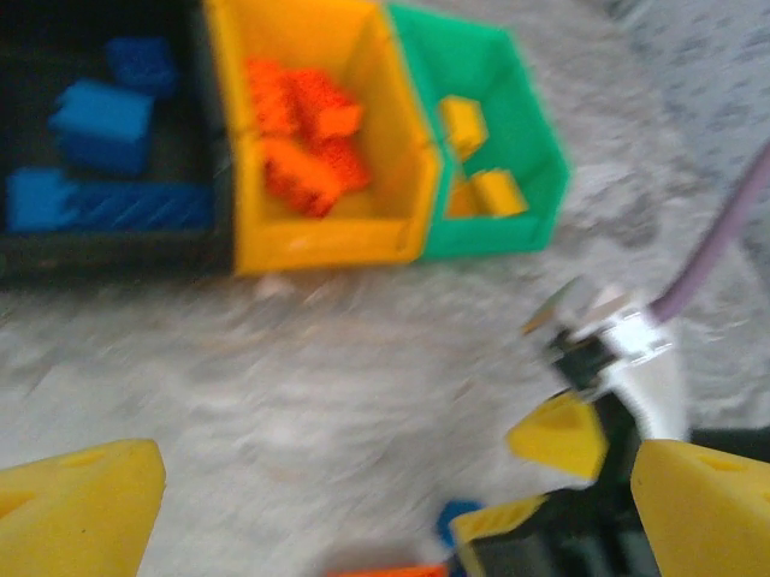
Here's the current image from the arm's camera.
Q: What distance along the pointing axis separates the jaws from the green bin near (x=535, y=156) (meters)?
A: Roughly 0.308 meters.
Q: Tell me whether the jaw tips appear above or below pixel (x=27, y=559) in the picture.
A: The jaw tips appear above pixel (x=27, y=559) in the picture.
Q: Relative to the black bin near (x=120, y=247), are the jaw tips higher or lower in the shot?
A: The jaw tips are lower in the shot.
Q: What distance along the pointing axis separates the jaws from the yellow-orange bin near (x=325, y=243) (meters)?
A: Roughly 0.198 meters.
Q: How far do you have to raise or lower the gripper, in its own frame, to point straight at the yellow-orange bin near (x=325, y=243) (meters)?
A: You'd move 0.026 meters down.
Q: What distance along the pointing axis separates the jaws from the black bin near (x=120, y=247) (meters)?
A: Roughly 0.148 meters.
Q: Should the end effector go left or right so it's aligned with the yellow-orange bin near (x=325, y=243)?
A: For the yellow-orange bin near (x=325, y=243), it's left.
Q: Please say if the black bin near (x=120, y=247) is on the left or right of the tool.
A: The black bin near (x=120, y=247)? left.
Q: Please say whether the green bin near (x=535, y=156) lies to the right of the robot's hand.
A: yes
